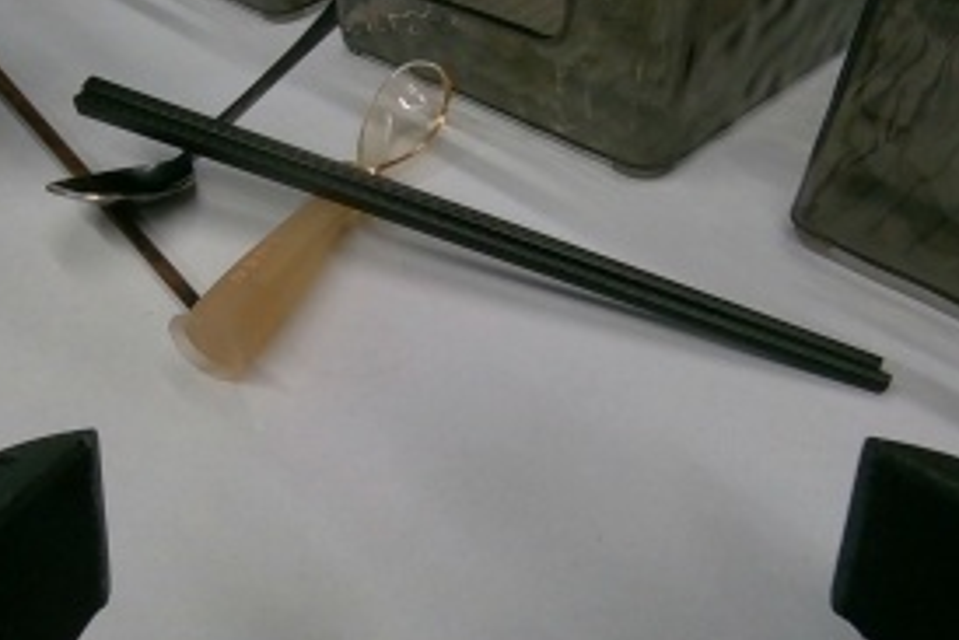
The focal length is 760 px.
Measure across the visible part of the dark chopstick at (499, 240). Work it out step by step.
True span ≈ 23.3 cm
Opposite edges: (81, 92), (889, 378)
Span in the image = √((889 - 81)² + (378 - 92)²) = 857 px
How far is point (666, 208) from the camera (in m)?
0.21
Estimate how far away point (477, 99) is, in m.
0.25
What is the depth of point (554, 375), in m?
0.18
